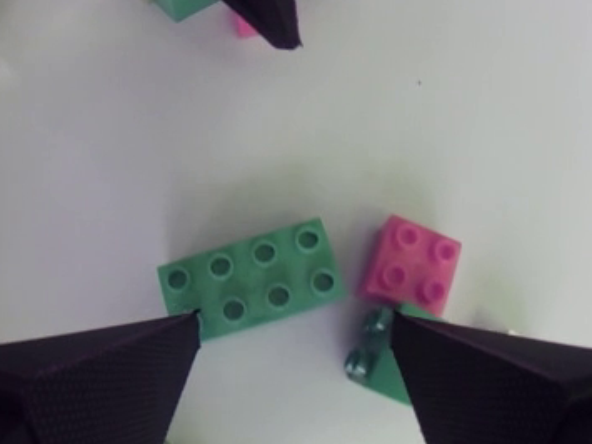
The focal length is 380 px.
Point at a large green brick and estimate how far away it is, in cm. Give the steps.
Position in the image: (254, 277)
Edges: (168, 308), (333, 257)
Span in pixels = sqrt((333 - 168)**2 + (308 - 257)**2) = 173 px
Physical span ~ 6.1 cm
Distance = focal length * physical span / span in pixels = 380 * 6.1 / 173 = 13.4 cm
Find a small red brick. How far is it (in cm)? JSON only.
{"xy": [414, 264], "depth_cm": 13.5}
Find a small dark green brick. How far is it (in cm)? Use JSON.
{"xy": [377, 359], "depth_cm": 11.3}
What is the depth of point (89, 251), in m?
0.15
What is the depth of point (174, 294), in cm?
12.5
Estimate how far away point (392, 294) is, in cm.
13.2
